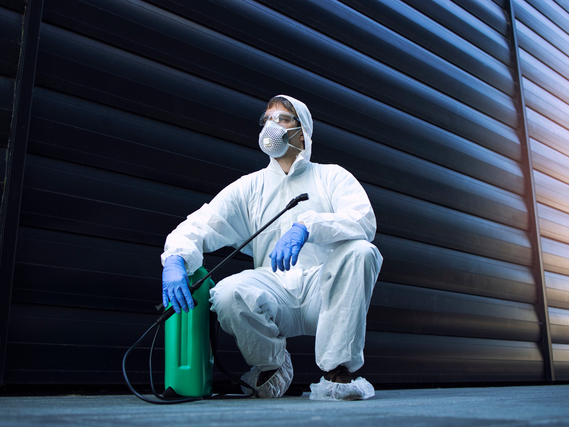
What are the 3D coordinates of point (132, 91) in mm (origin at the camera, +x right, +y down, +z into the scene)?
(-713, -573, 2403)

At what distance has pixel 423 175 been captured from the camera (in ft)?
12.3

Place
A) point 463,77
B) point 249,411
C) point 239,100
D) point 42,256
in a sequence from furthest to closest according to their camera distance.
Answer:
point 463,77
point 239,100
point 42,256
point 249,411

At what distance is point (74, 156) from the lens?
7.23 ft

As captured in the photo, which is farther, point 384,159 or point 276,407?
point 384,159

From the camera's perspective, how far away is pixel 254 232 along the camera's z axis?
2248 millimetres

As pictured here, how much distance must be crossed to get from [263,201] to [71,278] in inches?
33.8

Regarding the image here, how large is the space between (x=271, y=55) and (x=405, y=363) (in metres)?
2.09

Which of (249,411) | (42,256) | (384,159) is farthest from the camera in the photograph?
(384,159)

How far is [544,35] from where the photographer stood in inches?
204

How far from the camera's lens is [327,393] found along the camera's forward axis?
5.89 ft

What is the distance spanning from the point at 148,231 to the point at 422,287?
2023 millimetres

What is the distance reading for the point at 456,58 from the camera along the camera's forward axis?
4.24 metres

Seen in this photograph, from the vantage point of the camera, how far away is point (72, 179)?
2.19 metres

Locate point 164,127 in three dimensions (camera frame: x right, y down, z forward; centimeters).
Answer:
(-58, -41, 248)

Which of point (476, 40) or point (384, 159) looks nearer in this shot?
point (384, 159)

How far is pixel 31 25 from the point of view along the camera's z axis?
2.16m

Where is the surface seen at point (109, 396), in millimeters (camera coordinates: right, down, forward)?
(-647, 678, 1896)

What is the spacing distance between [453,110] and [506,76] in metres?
1.01

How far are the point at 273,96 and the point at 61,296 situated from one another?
1.57 metres

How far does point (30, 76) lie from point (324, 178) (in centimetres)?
131

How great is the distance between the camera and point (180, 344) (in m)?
1.74

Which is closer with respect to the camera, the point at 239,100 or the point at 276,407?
the point at 276,407
